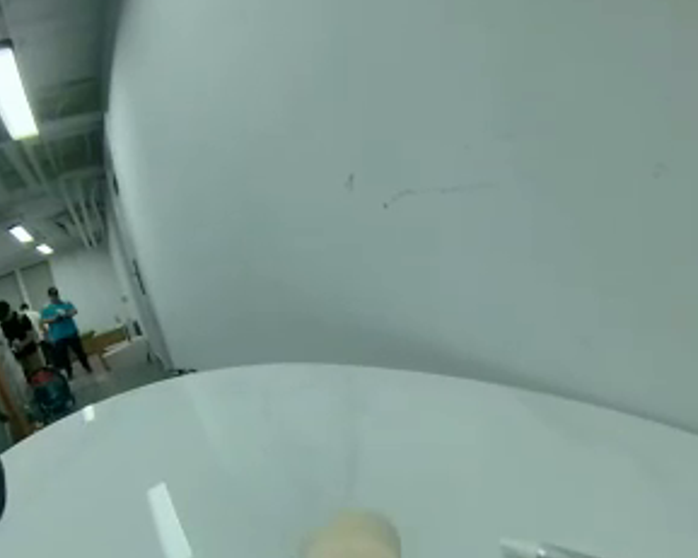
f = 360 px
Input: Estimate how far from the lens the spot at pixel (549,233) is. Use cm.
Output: 28cm.
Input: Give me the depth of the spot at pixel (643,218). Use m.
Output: 0.22m.
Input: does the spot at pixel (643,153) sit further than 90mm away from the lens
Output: Yep.
